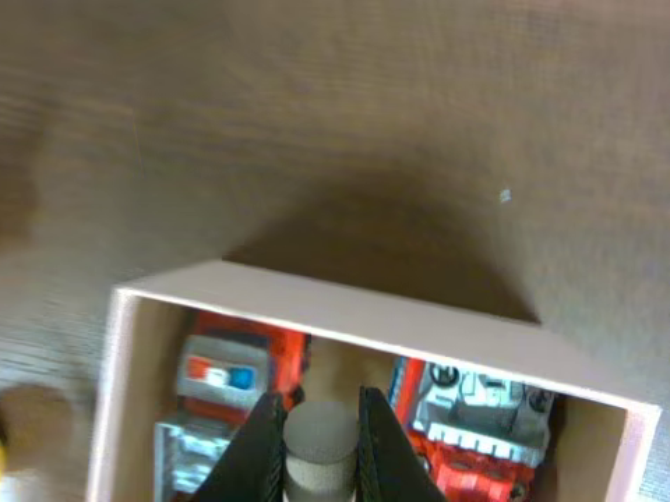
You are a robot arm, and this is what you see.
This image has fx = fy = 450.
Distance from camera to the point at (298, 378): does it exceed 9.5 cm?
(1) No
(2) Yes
(2) Yes
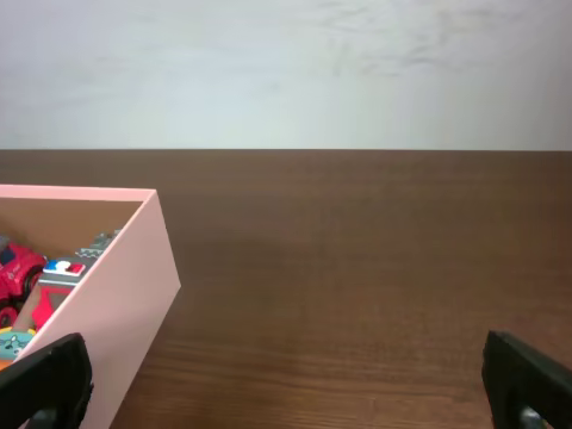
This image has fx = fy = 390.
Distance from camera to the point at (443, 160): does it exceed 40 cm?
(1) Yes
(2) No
(1) Yes
